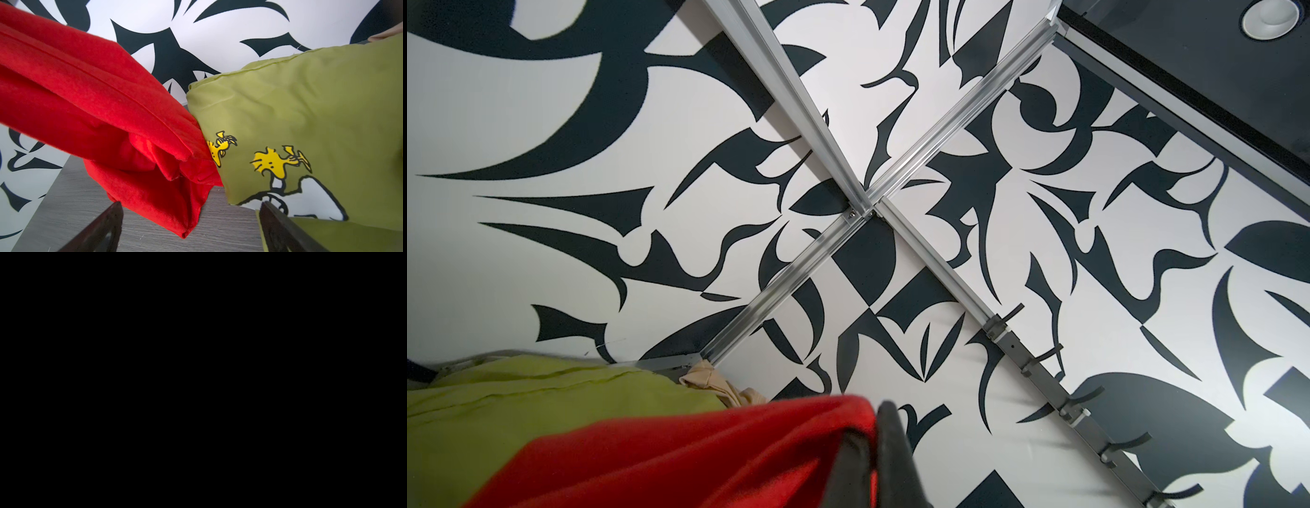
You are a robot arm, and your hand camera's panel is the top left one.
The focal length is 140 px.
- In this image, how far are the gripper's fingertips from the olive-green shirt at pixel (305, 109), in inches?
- 7.5 in
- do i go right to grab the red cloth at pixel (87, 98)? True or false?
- false
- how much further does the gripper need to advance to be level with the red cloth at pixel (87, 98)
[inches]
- 1.8 in
